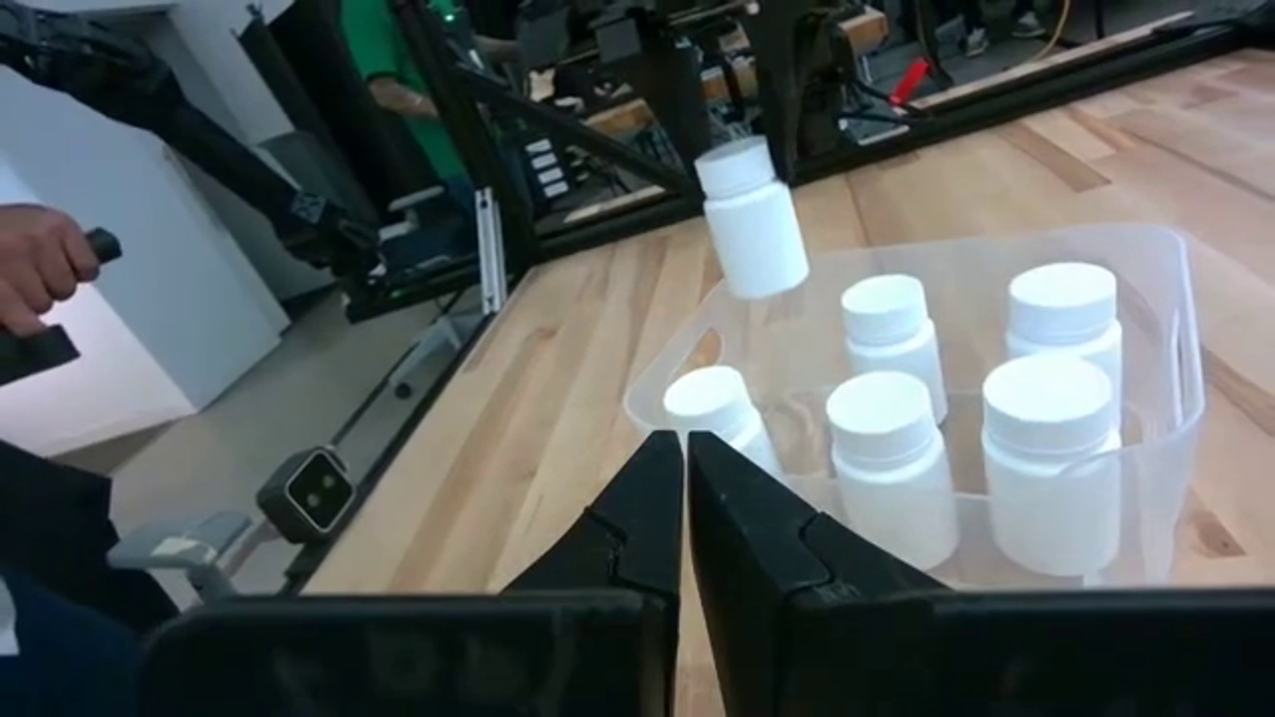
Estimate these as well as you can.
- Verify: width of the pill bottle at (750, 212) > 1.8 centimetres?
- Yes
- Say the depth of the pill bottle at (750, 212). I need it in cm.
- I'd estimate 29 centimetres.
